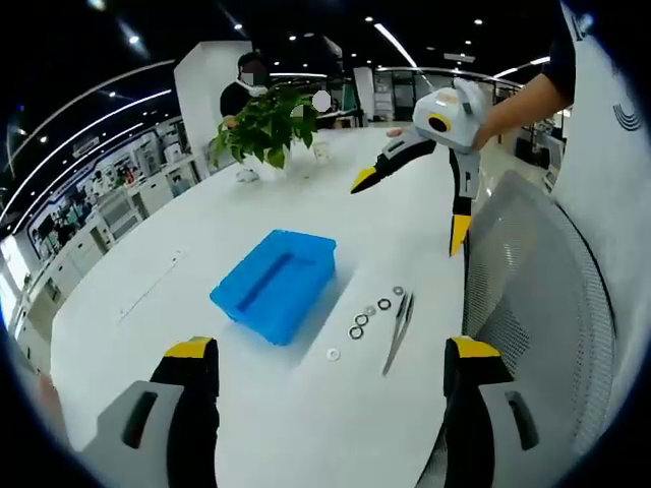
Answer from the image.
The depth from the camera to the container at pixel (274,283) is 13.1 inches.
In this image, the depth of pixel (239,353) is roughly 9.4 inches.
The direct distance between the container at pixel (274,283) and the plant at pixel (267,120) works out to 18.9 inches.
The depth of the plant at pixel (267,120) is 21.0 inches.
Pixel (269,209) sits 21.8 inches from the camera.
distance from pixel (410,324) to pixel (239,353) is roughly 8.8 inches
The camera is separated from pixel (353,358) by 8.8 inches.
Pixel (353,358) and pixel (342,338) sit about 1.2 inches from each other.
